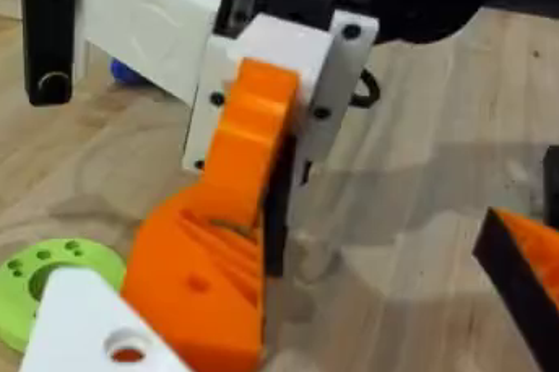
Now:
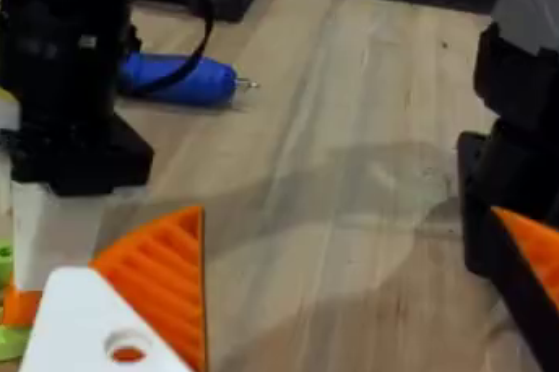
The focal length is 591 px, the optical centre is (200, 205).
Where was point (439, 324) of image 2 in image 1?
[515, 342]
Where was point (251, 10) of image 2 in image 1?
hidden
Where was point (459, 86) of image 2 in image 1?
[549, 97]
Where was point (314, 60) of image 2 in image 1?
[395, 66]
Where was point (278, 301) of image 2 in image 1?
[346, 306]
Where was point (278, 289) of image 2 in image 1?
[346, 295]
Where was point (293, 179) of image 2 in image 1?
[367, 185]
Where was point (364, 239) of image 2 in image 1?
[439, 250]
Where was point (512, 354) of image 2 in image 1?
out of view
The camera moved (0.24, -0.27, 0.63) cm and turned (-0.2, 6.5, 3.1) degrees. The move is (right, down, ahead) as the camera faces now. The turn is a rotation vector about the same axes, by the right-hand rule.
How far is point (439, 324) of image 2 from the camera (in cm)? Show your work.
Same point in image 1: (515, 342)
Lens distortion: small
Corrected for the turn = (515, 342) rotated by (0.2, -6.5, -3.1) degrees = (440, 318)
Disparity in y = 318 - 324 = -6 px, too small to triangulate
Depth by eye ≈ 38.4 cm
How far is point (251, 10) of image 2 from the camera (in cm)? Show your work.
Same point in image 1: hidden, so can't triangulate
Depth by eye ≈ 82.5 cm
